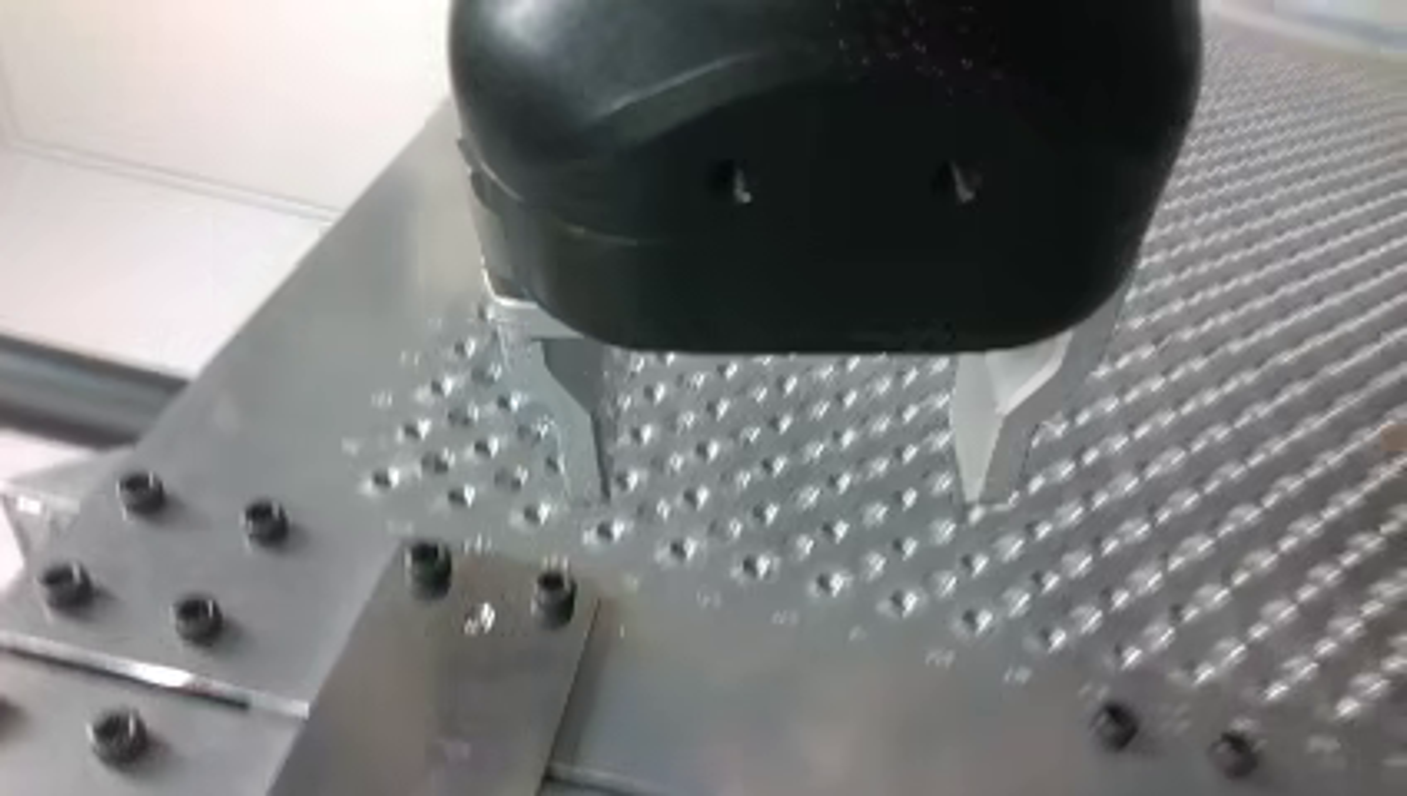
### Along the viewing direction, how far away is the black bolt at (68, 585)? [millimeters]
approximately 221 mm

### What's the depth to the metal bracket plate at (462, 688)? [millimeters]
approximately 219 mm

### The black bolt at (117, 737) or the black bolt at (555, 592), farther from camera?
the black bolt at (555, 592)

